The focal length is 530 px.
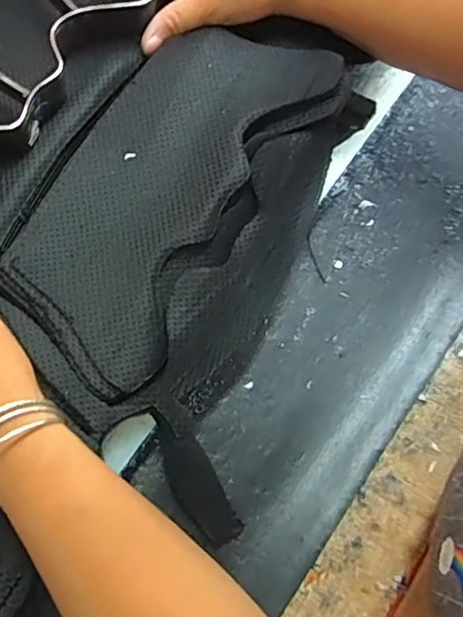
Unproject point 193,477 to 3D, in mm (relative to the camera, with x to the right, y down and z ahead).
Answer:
(-30, 122, 381)

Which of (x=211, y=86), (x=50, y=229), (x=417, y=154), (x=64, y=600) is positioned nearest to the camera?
(x=64, y=600)

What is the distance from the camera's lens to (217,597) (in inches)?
10.37

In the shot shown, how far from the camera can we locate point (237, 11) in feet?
1.267

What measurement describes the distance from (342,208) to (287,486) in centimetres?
22.8

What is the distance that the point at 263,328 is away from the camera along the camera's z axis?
0.425 meters

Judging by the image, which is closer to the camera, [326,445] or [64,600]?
[64,600]

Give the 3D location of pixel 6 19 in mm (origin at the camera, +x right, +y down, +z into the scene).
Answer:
(-178, -228, 396)

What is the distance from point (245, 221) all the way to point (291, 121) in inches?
3.12

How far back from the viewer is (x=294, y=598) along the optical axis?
360 mm

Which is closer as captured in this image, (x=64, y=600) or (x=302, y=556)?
(x=64, y=600)

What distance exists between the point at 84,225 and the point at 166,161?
2.86 inches

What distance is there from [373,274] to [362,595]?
9.20 inches

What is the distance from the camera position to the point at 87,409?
322 millimetres

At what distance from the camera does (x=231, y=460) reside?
1.280 ft

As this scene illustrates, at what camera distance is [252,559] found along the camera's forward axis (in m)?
0.364

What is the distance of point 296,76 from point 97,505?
0.319 metres

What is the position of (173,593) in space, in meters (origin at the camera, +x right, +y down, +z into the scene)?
(-0.029, 0.137, 0.251)

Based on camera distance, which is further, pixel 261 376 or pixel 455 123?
pixel 455 123

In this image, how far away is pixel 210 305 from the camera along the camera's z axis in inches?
13.98

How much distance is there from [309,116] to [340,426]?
22.2cm

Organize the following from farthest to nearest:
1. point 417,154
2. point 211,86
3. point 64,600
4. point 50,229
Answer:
point 417,154 → point 211,86 → point 50,229 → point 64,600

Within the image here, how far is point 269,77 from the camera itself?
0.393m
